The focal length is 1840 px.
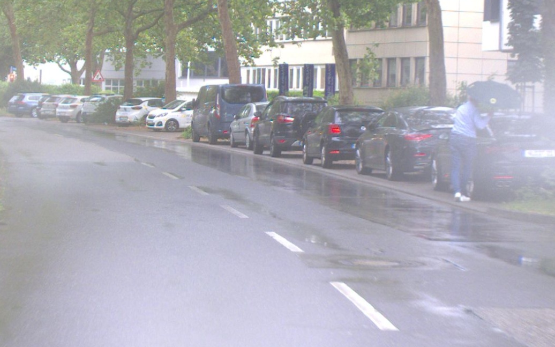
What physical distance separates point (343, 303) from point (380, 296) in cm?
34

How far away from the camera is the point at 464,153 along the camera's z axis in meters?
28.7

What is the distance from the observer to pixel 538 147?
1114 inches

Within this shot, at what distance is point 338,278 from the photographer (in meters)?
15.7

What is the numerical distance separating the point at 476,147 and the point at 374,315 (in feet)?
51.6

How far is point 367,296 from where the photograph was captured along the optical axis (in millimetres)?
14271

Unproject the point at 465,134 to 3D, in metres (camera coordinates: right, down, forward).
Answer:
(2.89, -0.59, 28.41)

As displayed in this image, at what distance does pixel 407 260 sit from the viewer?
57.6ft

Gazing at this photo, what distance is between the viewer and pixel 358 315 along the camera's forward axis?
13114 millimetres

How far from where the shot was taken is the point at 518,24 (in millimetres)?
73475

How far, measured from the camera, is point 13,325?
1218 cm

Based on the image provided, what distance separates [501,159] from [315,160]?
16.1 metres

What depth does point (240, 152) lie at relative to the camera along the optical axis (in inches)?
2364

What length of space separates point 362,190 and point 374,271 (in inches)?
988

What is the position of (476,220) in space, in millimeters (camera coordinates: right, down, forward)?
(3085, 719, 28587)

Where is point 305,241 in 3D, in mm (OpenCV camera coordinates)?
(299, 710, 19563)

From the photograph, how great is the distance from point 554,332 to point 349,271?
383 centimetres
